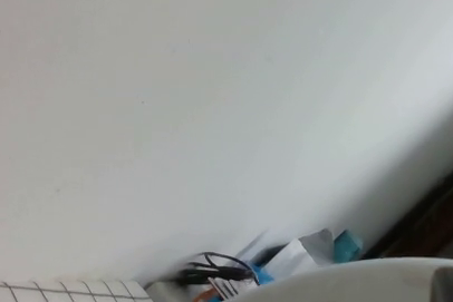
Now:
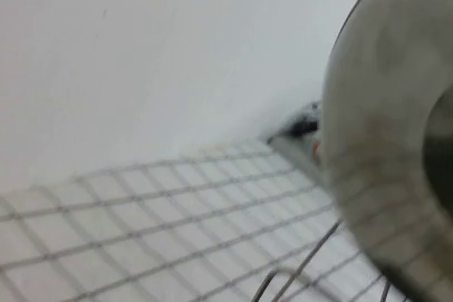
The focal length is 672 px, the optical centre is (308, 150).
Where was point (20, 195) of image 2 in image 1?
out of view
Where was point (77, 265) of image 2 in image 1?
out of view
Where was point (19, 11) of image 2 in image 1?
out of view
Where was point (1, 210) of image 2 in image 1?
out of view
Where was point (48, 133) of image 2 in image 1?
out of view
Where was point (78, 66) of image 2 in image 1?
out of view
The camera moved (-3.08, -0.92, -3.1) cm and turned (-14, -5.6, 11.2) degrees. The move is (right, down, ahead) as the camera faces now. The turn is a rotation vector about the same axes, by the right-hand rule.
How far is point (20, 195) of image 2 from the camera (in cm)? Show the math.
In image 1: out of view, so can't triangulate
Estimated depth ≈ 54.7 cm
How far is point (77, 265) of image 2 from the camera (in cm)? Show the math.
In image 1: out of view, so can't triangulate
Estimated depth ≈ 52.0 cm
